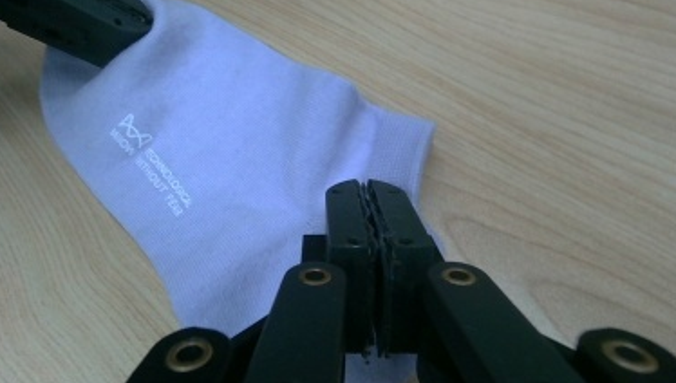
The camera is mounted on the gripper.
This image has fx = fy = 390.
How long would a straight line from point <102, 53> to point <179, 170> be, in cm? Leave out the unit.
6.6
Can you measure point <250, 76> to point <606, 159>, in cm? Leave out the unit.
12.0
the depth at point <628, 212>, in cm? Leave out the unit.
11.5
